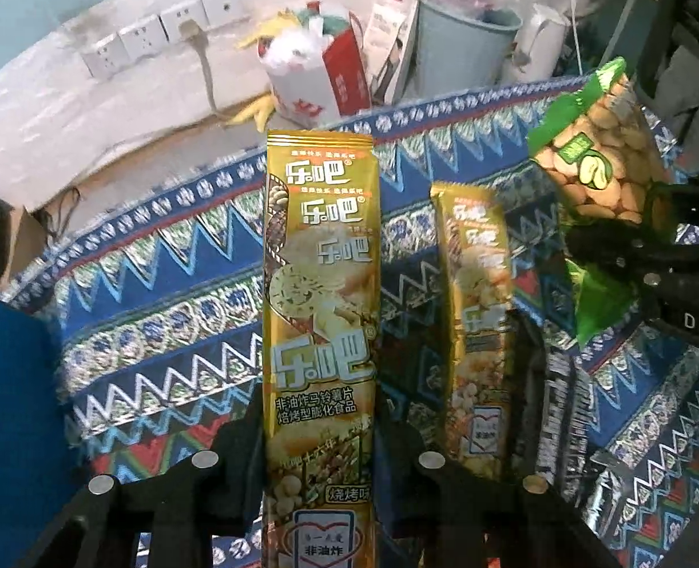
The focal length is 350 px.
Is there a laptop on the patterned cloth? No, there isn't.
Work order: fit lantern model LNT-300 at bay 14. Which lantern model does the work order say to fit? LNT-300
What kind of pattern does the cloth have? It has bands of zigzags, triangles and ornate shapes, mostly in blue, white and red.
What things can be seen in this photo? There are gold snack packs, a green bag with nuts pictured on it, dark wrappers, a patterned cloth, a bucket, a red and white bag, wall sockets and black gripper parts.
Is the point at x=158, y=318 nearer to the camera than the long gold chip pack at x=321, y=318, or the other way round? The long gold chip pack
